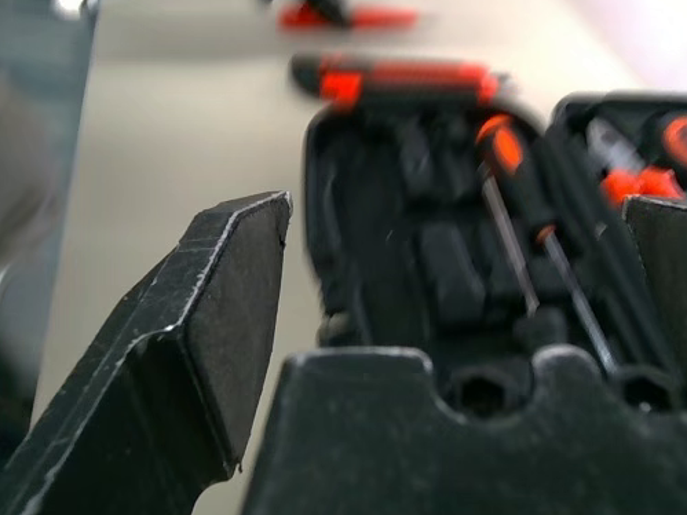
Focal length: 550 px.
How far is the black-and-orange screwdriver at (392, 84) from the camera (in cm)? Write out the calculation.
True span ≈ 12.9 cm
Opposite edges: (294, 78), (499, 91)
Span in the image = √((499 - 294)² + (91 - 78)²) = 205 px
Distance from the camera = focal length × true span / span in the image = 550 × 12.9 / 205 = 34.6 cm
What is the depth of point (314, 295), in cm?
25.4
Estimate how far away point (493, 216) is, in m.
0.282
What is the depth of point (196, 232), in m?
0.074
